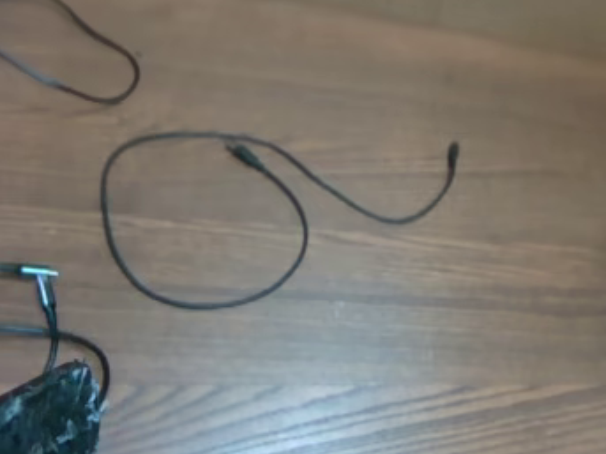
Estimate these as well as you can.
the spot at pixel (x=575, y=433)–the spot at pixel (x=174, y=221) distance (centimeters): 43.9
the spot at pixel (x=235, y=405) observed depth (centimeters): 50.0
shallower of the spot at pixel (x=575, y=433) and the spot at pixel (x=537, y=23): spot at pixel (x=575, y=433)
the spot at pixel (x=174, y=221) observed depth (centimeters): 58.2
